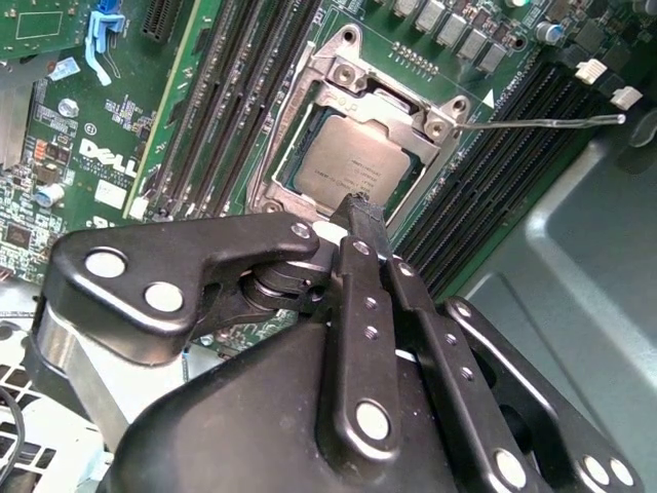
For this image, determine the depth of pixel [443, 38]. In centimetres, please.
15.7 cm

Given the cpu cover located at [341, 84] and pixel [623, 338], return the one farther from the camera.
the cpu cover located at [341, 84]

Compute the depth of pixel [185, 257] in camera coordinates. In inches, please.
3.2 in

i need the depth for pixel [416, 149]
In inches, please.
7.0 in

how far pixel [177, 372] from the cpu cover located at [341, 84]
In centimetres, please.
13.3 cm

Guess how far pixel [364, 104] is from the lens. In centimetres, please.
16.9 cm

